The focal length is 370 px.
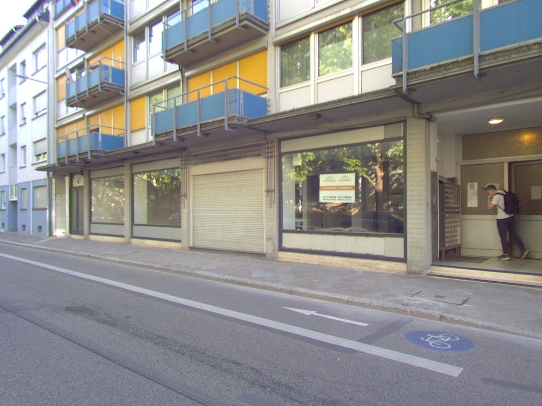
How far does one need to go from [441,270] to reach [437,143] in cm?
271

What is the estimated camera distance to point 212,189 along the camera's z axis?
1227 cm

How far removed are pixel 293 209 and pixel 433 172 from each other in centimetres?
408

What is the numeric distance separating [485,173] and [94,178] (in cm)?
1619

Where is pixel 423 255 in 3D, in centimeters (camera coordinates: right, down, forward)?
(318, 106, 785)

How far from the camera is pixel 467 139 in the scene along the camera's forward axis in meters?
9.65

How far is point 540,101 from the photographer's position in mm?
7093

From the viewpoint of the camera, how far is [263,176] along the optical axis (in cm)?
1083

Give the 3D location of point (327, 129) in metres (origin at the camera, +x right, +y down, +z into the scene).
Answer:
(1.41, -1.79, 9.39)

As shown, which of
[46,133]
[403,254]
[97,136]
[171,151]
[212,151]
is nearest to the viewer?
[403,254]

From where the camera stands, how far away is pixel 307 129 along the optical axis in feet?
31.9

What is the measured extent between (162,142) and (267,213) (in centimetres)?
426

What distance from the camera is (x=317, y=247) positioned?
9.68 m

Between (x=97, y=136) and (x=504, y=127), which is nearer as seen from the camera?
(x=504, y=127)

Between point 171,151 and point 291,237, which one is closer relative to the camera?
point 291,237

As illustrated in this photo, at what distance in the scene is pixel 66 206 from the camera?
773 inches

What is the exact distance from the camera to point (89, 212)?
59.2 feet

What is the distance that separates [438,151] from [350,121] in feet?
6.79

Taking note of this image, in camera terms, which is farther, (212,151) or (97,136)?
(97,136)

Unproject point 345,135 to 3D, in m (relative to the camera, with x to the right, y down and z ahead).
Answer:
(1.82, -1.62, 9.17)

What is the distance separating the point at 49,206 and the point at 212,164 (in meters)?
14.1

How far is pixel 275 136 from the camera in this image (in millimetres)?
10442

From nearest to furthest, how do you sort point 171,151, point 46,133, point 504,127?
point 504,127, point 171,151, point 46,133
